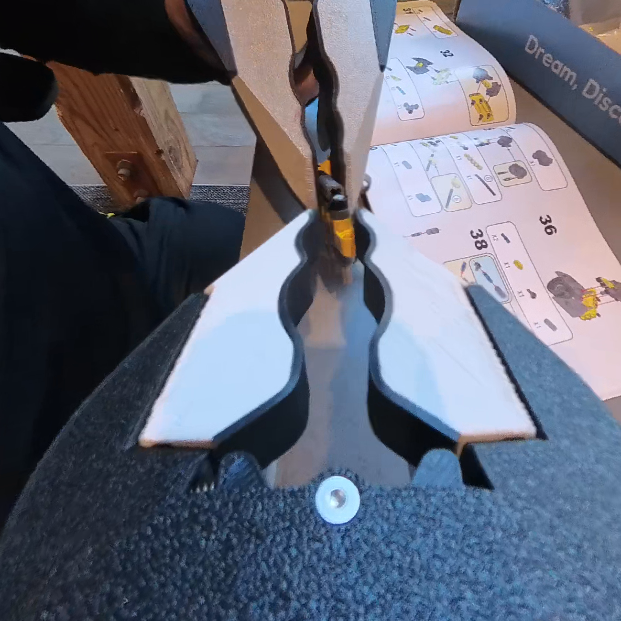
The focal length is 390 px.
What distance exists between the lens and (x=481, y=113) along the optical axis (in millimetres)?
243

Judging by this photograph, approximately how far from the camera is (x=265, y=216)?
8.90 inches

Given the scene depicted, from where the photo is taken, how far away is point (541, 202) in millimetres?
211

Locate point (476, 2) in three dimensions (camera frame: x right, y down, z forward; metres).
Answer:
(0.133, -0.248, 0.265)

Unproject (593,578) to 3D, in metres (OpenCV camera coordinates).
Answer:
(0.033, 0.030, 0.048)

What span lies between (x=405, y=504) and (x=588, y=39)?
0.299 metres

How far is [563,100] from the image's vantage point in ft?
0.791

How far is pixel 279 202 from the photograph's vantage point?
0.230m

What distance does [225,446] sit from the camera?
0.068 metres

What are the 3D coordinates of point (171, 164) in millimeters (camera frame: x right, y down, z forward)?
(-350, -377, 958)

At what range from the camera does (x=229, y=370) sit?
0.079 meters

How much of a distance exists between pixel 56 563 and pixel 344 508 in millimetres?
37

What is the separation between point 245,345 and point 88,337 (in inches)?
7.07

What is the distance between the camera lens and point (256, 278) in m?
0.101

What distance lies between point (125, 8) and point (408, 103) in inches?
7.51

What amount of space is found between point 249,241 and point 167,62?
145 mm

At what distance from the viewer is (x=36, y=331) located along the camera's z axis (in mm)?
197

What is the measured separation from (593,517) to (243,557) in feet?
0.155
